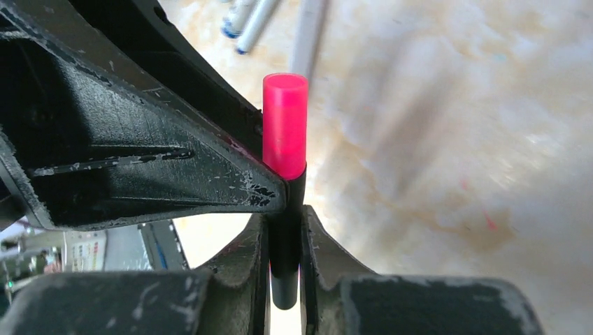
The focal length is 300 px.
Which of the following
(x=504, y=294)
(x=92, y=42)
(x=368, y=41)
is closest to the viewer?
(x=504, y=294)

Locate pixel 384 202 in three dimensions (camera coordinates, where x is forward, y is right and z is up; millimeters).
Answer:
(149, 43, -16)

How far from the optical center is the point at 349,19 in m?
0.16

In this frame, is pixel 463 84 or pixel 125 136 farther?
pixel 463 84

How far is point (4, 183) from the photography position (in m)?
0.09

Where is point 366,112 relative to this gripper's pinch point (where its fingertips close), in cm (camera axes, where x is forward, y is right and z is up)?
(0.6, 4.0, 5.0)

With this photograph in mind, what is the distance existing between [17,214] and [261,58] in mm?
171

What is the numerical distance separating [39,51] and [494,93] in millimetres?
149

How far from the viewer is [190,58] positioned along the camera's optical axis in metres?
0.12

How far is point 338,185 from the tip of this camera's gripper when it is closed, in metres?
0.04

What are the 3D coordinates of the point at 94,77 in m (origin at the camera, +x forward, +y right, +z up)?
(0.082, -0.056, 0.025)

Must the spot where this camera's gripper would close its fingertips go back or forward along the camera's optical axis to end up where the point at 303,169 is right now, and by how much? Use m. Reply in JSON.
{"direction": "back", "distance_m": 0.041}

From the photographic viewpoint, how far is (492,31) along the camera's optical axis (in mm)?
110

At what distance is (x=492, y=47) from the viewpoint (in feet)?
0.36

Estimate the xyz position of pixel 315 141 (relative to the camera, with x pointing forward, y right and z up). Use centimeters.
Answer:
(18.4, 1.1, 1.7)

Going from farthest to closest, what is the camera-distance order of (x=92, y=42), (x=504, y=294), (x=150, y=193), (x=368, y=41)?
(x=368, y=41) > (x=150, y=193) > (x=92, y=42) > (x=504, y=294)

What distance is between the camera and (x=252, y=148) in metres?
0.12

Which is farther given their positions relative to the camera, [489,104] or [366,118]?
[366,118]

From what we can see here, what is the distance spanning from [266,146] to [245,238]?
0.105 feet

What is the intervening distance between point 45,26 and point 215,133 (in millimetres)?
50

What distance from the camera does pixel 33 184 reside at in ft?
0.30

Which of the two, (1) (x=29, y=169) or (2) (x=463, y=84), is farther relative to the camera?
(2) (x=463, y=84)

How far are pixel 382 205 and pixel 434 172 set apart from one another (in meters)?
0.03

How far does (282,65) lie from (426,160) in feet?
0.39

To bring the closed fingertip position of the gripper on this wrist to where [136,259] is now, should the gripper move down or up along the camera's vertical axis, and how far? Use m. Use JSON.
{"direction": "down", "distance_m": 0.136}

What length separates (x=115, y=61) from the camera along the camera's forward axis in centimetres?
8.6

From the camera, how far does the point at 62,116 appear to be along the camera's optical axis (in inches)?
3.75
